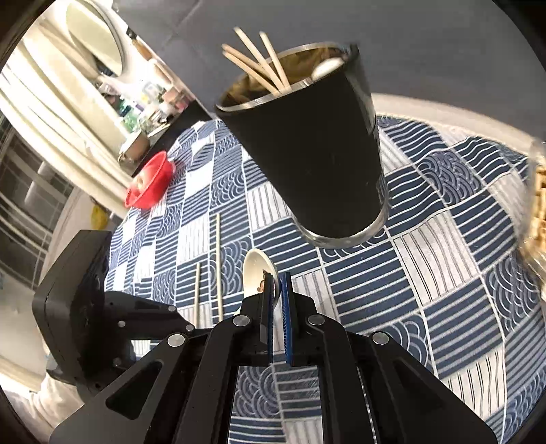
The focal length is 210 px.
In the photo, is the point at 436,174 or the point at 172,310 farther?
the point at 436,174

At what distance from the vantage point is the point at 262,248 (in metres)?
0.25

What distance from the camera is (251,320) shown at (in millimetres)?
80

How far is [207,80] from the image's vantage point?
1.571 ft

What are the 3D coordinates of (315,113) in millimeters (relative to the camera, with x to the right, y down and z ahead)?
(22, -57, 94)

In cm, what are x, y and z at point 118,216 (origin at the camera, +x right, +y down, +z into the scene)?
(-97.5, -7.0, 106.8)

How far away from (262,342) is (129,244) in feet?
1.77

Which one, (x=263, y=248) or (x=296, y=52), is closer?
(x=296, y=52)

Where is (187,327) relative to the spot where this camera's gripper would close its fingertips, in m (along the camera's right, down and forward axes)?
(-0.074, 0.050, 0.026)

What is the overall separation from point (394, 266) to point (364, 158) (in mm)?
105

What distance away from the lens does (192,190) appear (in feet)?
1.32

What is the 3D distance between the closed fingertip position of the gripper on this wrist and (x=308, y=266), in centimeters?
9.0

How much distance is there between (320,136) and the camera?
106mm

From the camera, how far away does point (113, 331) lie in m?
0.11

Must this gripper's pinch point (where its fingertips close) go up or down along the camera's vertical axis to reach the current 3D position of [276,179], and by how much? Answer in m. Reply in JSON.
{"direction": "up", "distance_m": 0.072}

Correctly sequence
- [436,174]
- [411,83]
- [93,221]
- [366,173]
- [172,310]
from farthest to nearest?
[93,221], [411,83], [436,174], [172,310], [366,173]

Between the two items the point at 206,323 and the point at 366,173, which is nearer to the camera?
the point at 366,173

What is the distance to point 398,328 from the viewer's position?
5.51 inches

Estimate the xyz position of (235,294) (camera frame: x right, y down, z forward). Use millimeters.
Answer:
(-43, 80, 236)

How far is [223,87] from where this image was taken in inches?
18.95

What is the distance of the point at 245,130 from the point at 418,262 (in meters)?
0.18

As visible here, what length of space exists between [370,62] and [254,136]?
0.28 meters

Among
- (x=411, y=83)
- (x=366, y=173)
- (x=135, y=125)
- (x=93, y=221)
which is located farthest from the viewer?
(x=93, y=221)

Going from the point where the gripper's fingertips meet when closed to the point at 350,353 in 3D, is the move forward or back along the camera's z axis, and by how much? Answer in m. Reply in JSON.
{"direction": "back", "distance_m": 0.071}

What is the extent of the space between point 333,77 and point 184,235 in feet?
1.09

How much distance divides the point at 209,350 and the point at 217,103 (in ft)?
0.47

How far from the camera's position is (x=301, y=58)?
13.0 centimetres
